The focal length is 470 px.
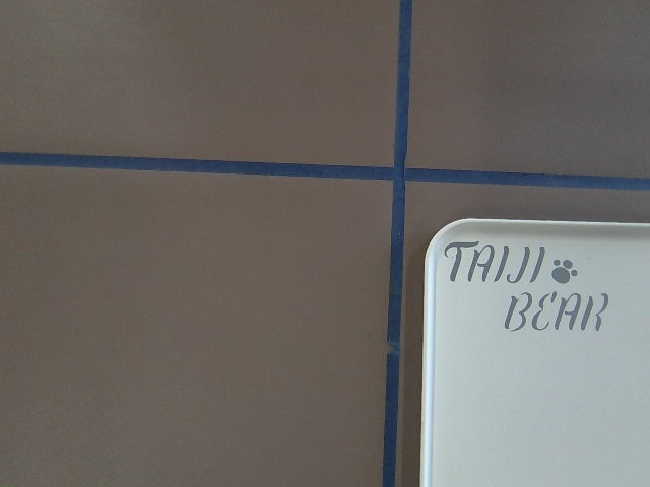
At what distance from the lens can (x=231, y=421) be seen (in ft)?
1.200

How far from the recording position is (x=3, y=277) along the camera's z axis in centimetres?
36.7

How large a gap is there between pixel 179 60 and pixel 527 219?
11.82 inches

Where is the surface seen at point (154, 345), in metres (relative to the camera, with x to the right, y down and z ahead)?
(-0.132, 0.077, 0.366)

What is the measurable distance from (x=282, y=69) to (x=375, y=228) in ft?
0.474

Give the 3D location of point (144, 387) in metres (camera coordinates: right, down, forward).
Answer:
(-0.140, 0.109, 0.366)

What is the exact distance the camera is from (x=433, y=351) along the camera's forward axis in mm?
365

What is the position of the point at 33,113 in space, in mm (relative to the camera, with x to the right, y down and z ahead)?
(-229, -105, 369)

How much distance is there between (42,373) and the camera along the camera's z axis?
0.365m

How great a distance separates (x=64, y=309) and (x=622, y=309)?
434mm

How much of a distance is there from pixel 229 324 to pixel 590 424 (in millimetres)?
291

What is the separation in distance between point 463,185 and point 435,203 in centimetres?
2.7

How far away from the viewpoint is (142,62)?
14.57 inches

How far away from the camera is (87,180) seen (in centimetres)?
36.8

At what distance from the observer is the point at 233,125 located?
1.213 ft

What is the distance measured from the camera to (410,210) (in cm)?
37.0

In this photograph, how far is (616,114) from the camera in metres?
0.372

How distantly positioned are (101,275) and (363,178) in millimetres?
218
